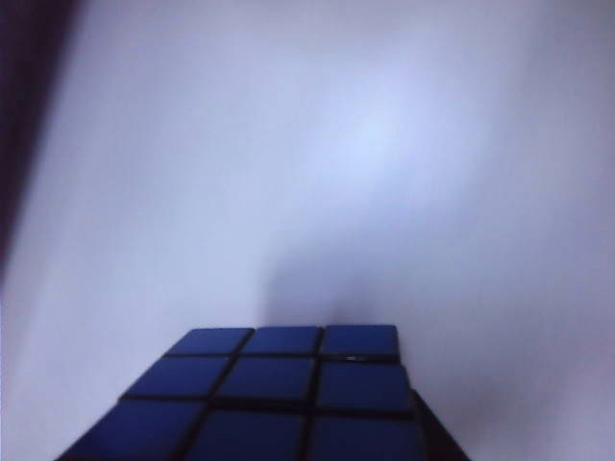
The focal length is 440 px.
Depth estimate for the cube at <280, 389>, please. [centimeters] Round it. Tell me briefly. If something is missing from the image, reply "None". Answer: It's roughly 9 cm from the lens.
How far away from the viewer does the point at <135, 436> sit? [centimeters] Round it. Tell me briefly. Answer: The depth is 8 cm.
The point at <453, 261> vs the point at <36, 330>: is the first one nearer the camera? Answer: yep
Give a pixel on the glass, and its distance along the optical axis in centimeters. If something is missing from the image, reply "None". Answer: None
